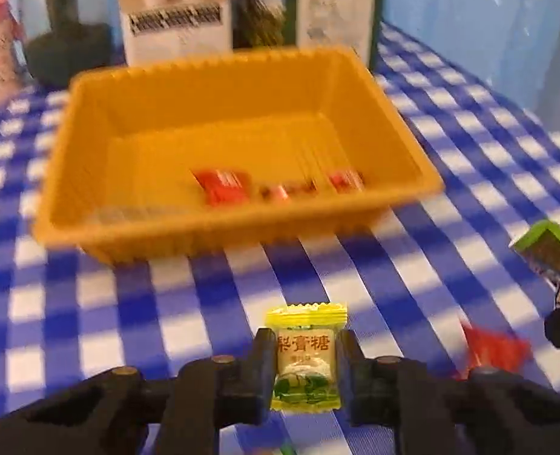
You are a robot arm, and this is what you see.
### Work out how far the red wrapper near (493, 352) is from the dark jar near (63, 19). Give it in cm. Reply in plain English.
The distance from the red wrapper near (493, 352) to the dark jar near (63, 19) is 58.4 cm.

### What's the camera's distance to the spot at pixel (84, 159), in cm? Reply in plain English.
The spot at pixel (84, 159) appears at a camera distance of 33.8 cm.

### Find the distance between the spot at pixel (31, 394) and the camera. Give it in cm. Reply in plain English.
Along the camera's viewing axis, the spot at pixel (31, 394) is 23.7 cm out.

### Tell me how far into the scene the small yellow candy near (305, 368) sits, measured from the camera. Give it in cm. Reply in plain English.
The small yellow candy near (305, 368) appears at a camera distance of 13.6 cm.

